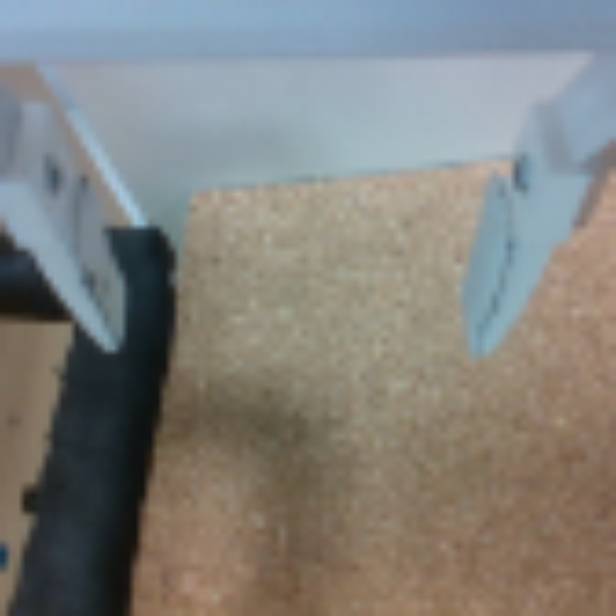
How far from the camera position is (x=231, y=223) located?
419 millimetres

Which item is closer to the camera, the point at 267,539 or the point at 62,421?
the point at 62,421

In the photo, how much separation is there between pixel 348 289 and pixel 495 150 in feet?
0.398

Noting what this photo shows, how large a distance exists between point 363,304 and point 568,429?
0.110 m

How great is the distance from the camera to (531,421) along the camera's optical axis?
0.330 metres

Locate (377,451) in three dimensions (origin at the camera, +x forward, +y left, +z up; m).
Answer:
(0.335, -0.027, -0.062)

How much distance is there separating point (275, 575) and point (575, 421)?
0.463 feet

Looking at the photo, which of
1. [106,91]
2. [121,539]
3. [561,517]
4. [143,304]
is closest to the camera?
[121,539]

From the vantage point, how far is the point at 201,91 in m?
0.399

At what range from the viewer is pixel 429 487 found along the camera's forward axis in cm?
32.4

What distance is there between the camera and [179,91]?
399 mm

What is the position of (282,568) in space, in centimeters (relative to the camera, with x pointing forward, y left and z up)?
(32.0, 1.4, -10.7)

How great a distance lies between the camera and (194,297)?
0.397 metres

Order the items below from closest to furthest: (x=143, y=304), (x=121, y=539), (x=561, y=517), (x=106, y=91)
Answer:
1. (x=121, y=539)
2. (x=143, y=304)
3. (x=561, y=517)
4. (x=106, y=91)

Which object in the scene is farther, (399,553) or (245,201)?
(245,201)

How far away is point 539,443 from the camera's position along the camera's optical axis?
325 millimetres

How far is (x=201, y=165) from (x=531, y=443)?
0.780 ft

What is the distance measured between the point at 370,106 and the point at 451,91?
0.042 m

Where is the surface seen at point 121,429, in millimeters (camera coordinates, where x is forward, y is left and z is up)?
(212, 53, -33)

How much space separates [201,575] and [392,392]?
0.371 ft

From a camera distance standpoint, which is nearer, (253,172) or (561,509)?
(561,509)

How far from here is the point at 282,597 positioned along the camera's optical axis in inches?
12.39

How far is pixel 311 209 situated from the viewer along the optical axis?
1.356 ft
